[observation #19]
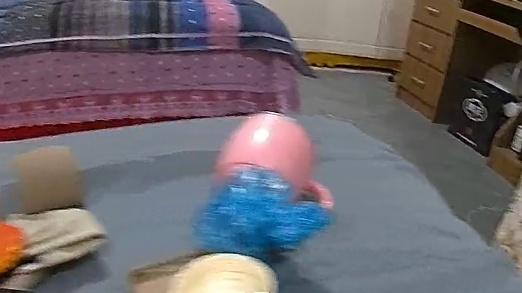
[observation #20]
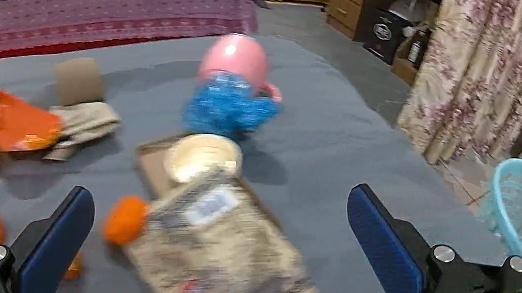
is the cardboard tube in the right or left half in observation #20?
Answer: left
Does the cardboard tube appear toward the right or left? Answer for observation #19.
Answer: left
